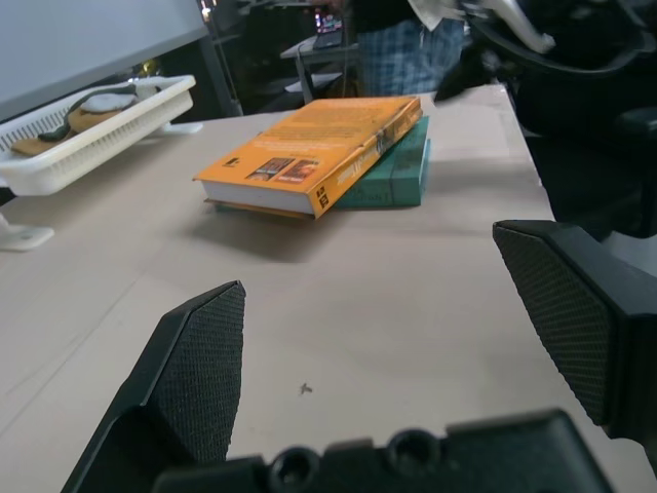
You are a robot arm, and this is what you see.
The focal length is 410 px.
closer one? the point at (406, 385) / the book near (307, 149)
That's the point at (406, 385).
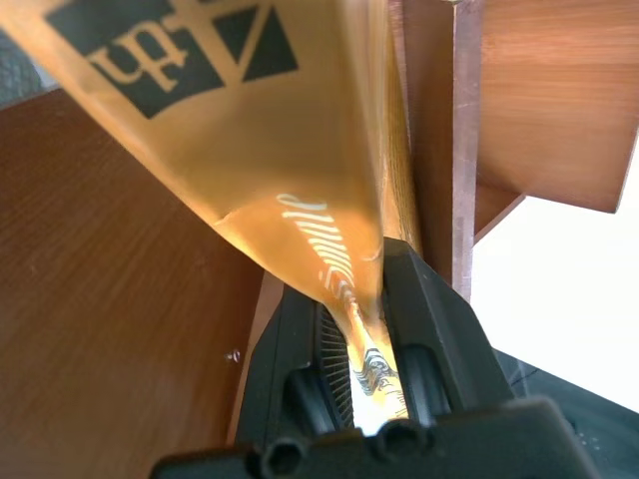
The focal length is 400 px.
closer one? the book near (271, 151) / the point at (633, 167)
That's the book near (271, 151).
